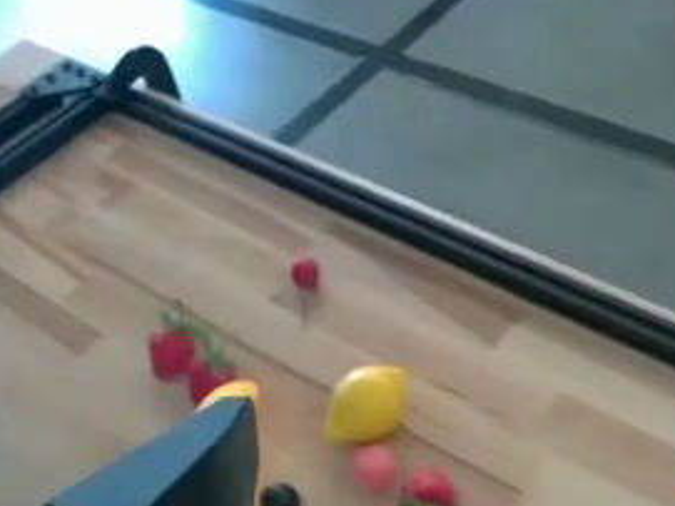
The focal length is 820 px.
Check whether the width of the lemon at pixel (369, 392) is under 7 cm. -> Yes
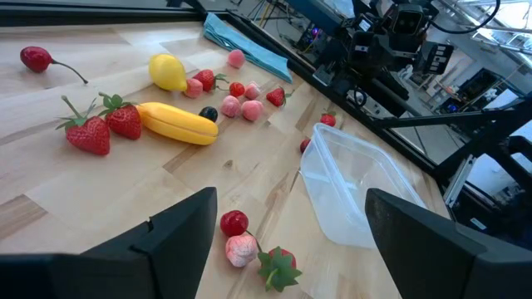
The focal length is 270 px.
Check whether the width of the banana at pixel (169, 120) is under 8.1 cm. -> Yes
